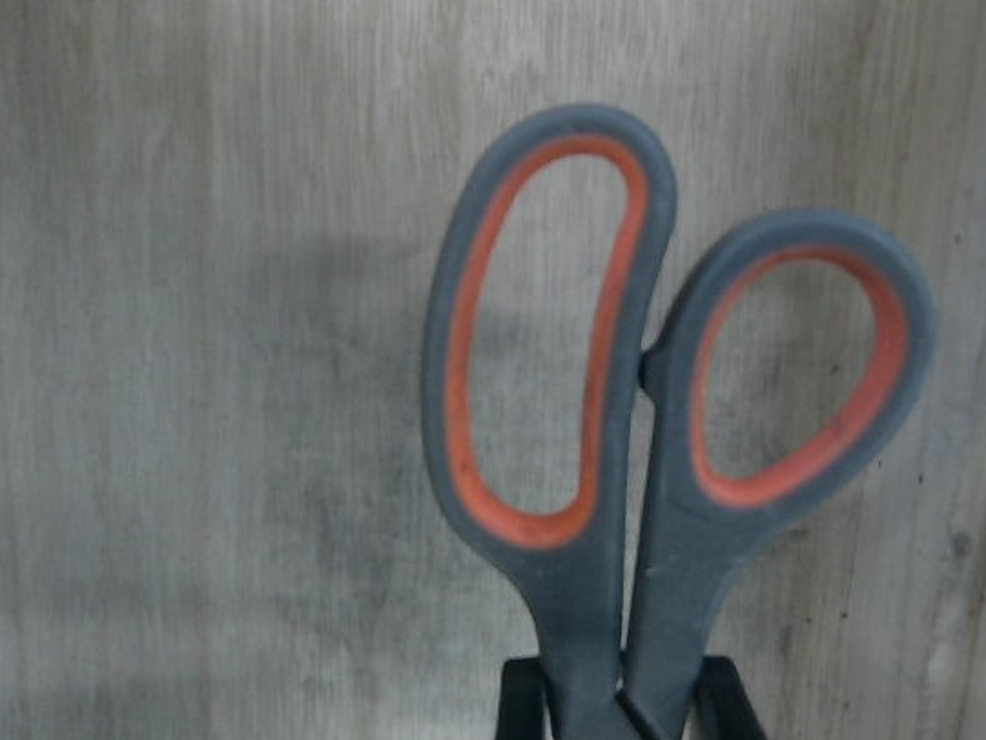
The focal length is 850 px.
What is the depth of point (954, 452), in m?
0.180
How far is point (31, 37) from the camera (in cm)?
16.4
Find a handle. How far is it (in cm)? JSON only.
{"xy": [560, 558], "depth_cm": 12.9}
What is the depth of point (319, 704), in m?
0.205
